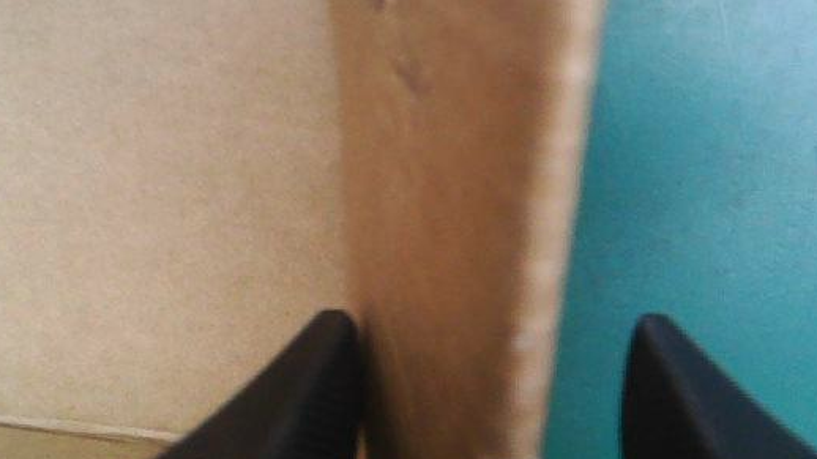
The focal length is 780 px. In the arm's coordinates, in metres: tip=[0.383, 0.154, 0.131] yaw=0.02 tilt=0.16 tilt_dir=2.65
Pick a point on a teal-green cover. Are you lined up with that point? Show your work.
Teal-green cover: pixel (786, 199)
Going straight down, the gripper lands at: (518, 257)
Offset right in the picture ≈ 0.052 m
Offset up in the picture ≈ 0.016 m
Picture right, in the arm's axes = (cos(yaw), sin(yaw)) = (cos(0.02), sin(0.02)) = (1.000, 0.020)
Picture up, in the arm's axes = (-sin(yaw), cos(yaw)) = (-0.020, 1.000)
Move = offset right × picture right + offset up × picture up = 0.052 × (1.000, 0.020) + 0.016 × (-0.020, 1.000) = (0.052, 0.017) m
Goal = tip + move = (0.383, 0.154) + (0.052, 0.017) = (0.435, 0.171) m
Distance to move = √(0.052² + 0.017²) = 0.055 m
Lined up (within 0.02 m)? 0.055 ≥ 0.02, so no
